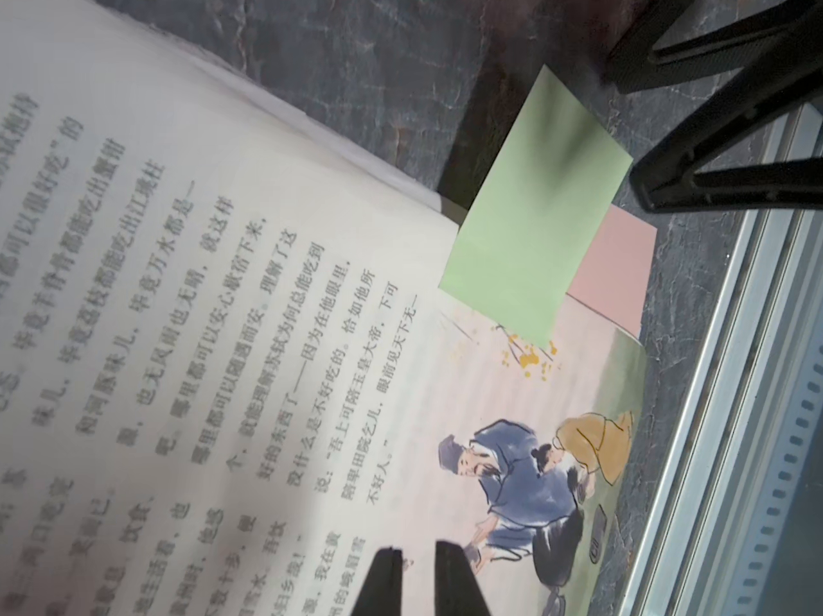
> What three-part shift, in the hand's frame, reaches the book?
Left: 6.6 cm, then up: 2.4 cm, then forward: 2.8 cm
> distance gripper fingertips→the orange sticky note seen at (614, 269)?
Roughly 14.6 cm
> Does the green sticky note seen at (559, 171) lie left or right of the jaws?
Right
